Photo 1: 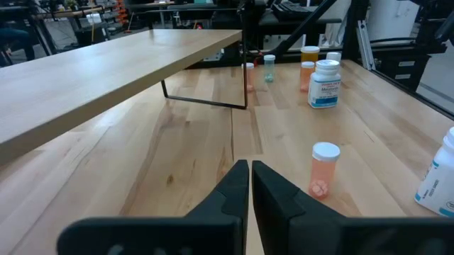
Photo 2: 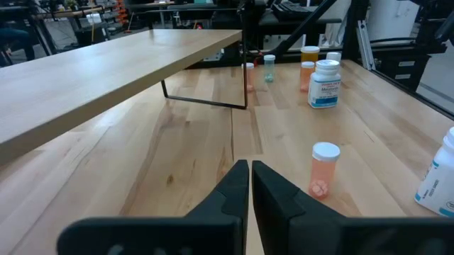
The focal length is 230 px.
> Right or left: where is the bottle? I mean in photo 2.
right
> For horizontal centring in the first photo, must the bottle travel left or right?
left
